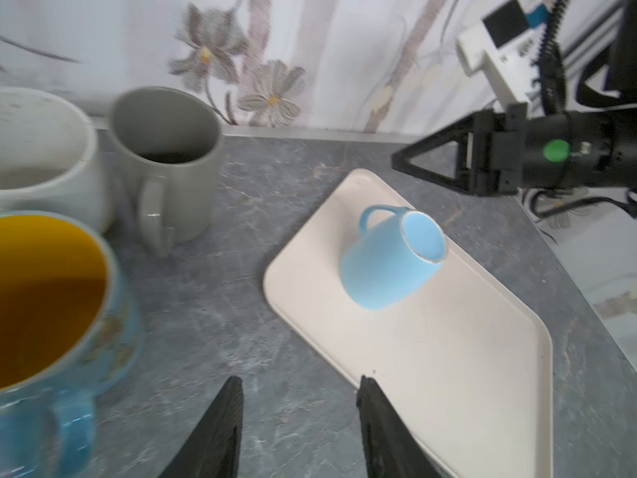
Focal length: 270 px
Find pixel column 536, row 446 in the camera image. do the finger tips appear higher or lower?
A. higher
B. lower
A
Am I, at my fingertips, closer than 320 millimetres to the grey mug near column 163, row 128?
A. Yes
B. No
A
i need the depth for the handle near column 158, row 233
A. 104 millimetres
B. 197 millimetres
B
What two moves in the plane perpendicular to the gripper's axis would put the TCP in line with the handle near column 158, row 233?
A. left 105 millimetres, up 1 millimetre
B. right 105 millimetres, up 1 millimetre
A
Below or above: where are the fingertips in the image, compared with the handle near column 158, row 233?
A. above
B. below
B
